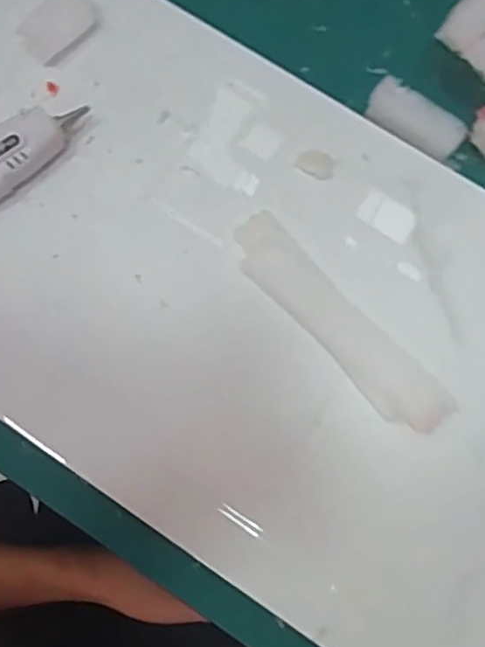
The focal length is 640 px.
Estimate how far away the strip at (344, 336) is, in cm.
39.1
